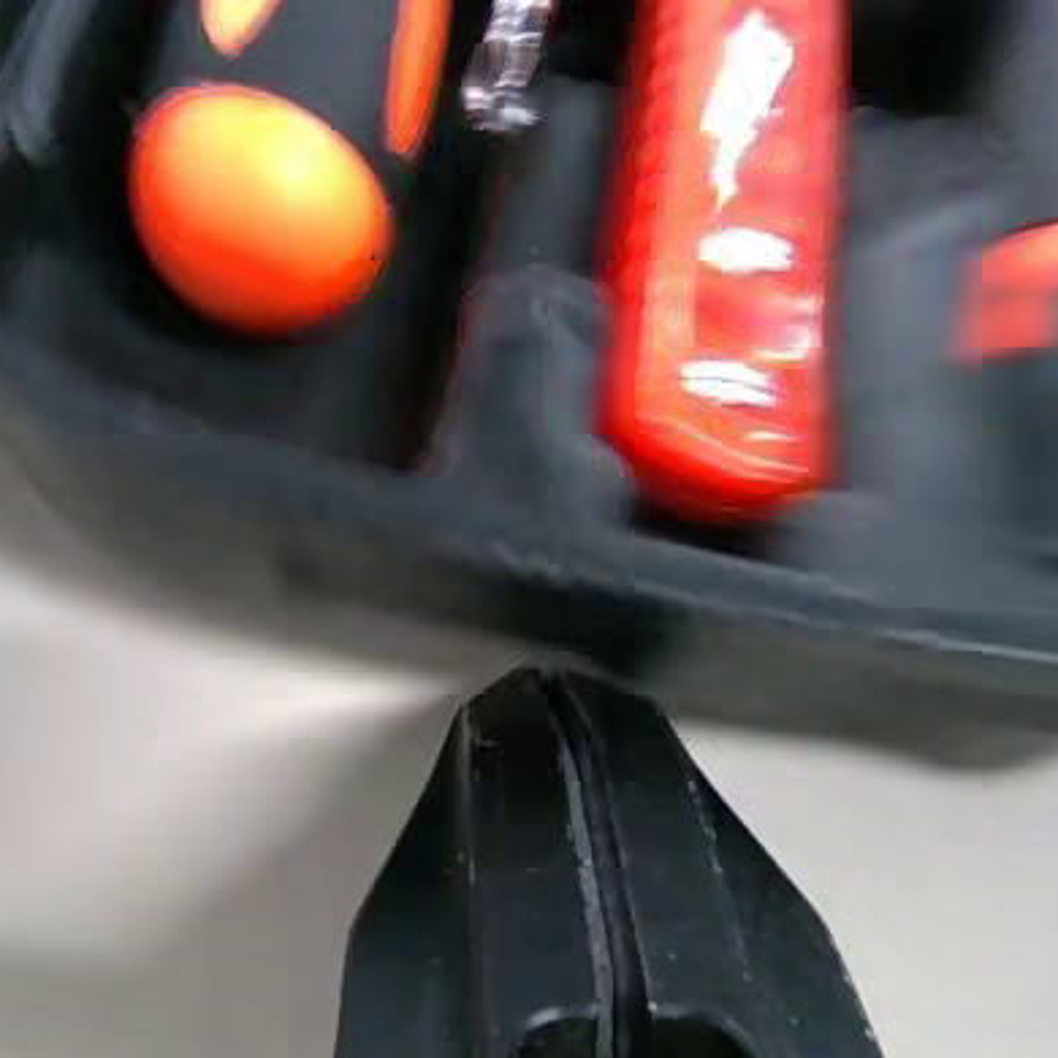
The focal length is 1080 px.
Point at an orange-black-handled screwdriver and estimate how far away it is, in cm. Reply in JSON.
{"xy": [283, 128], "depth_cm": 8.9}
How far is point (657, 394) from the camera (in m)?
0.089
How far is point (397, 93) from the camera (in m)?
0.097
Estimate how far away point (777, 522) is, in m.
0.092
